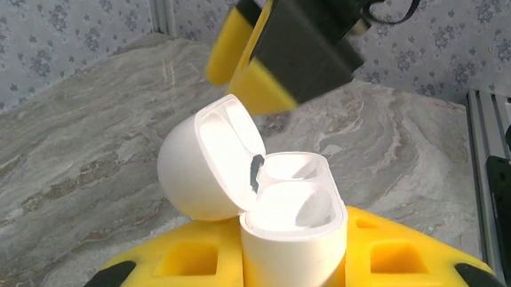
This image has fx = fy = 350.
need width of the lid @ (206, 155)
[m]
About 0.024 metres
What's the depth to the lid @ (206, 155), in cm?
About 6.4 centimetres
